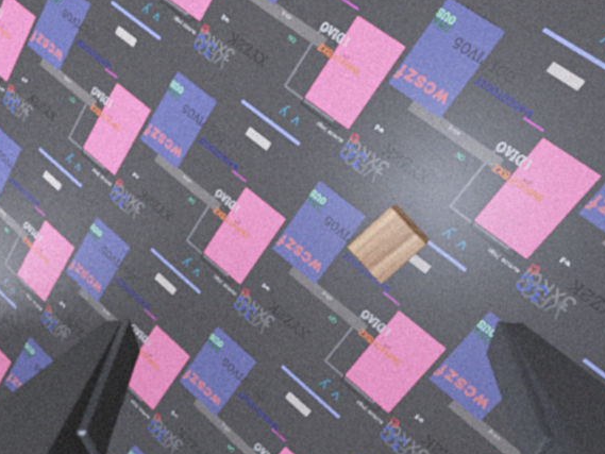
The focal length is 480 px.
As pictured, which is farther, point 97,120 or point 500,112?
point 97,120

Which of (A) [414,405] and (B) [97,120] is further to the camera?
(B) [97,120]

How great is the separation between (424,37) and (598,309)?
26.0cm

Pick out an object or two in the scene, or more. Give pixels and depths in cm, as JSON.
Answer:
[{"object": "block", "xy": [388, 244], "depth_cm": 39.5}]

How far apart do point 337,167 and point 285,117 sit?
6.9 cm

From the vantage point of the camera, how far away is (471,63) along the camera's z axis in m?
0.40

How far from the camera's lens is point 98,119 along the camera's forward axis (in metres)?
0.52

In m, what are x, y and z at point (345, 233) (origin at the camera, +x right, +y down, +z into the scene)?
(0.039, 0.006, 0.445)

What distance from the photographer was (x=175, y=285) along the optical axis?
1.676ft

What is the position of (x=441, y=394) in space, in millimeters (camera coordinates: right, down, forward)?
(123, 149, 431)

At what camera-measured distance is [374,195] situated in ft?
1.42

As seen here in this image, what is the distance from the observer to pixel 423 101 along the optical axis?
41.2cm

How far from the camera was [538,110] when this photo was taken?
38.4 cm

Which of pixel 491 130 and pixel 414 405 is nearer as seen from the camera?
pixel 491 130

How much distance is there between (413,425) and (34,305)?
455 mm

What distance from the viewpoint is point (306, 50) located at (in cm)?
44.0

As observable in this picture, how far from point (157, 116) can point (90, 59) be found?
106 millimetres

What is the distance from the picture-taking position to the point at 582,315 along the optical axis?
38.8 cm
